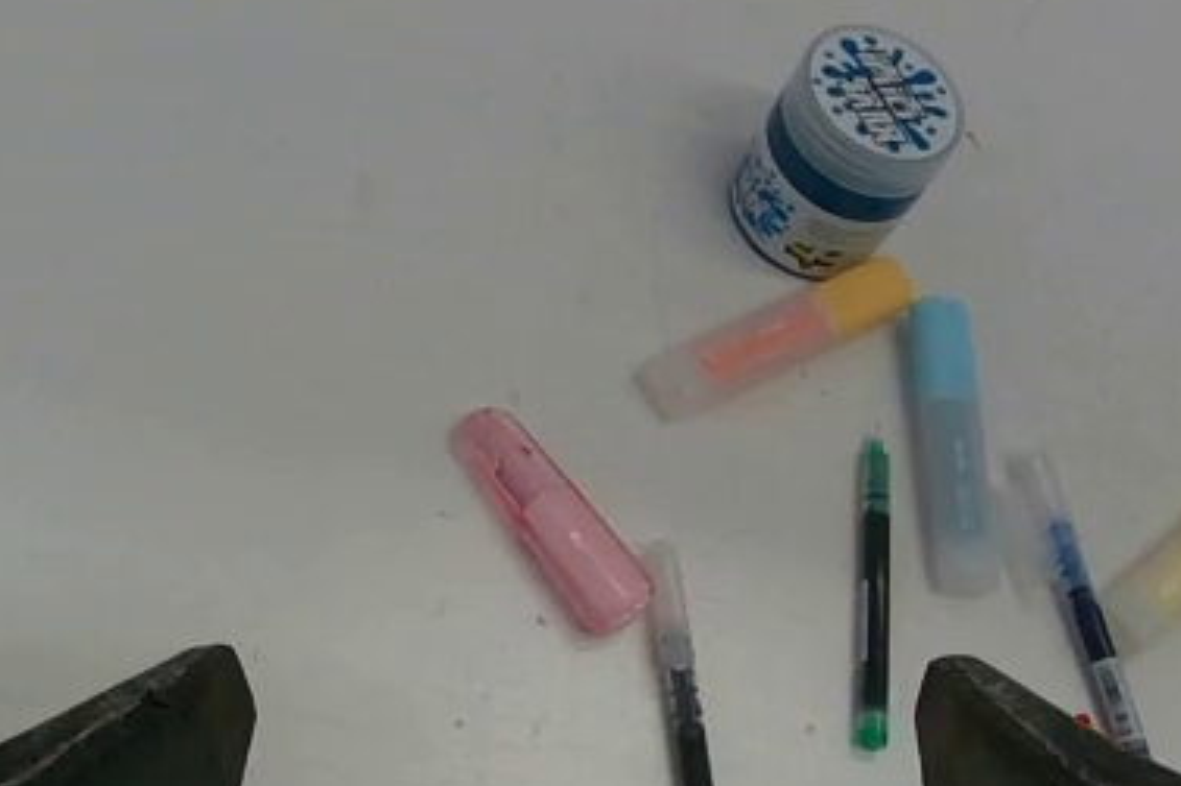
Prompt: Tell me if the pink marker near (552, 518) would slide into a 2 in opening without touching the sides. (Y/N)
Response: Y.

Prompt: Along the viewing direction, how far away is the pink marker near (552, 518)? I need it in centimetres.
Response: 39.3 cm.

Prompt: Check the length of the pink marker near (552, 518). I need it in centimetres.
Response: 8.7 cm.

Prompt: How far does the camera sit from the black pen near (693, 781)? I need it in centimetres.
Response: 37.9 cm.

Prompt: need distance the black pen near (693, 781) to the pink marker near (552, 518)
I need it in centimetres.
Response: 9.3 cm.

